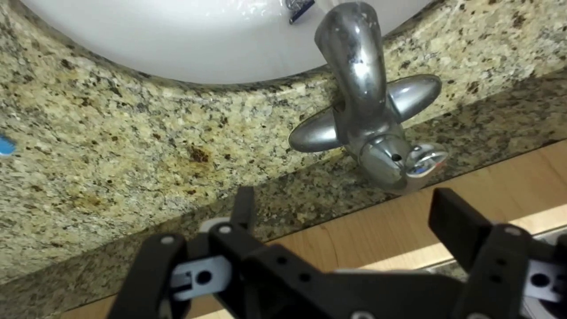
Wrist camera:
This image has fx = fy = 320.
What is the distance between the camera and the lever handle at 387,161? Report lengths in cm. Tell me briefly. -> The z-distance from the camera to the lever handle at 387,161 is 25.7 cm.
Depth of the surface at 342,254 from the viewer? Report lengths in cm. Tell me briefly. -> The camera sees the surface at 342,254 at a depth of 30.1 cm.
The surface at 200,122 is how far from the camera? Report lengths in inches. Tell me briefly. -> The depth of the surface at 200,122 is 12.6 in.
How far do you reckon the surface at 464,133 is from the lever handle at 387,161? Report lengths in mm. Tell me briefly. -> The straight-line distance between the surface at 464,133 and the lever handle at 387,161 is 127 mm.
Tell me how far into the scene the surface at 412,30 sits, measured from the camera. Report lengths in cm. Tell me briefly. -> The camera sees the surface at 412,30 at a depth of 28.4 cm.
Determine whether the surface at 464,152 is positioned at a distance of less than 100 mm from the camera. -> no
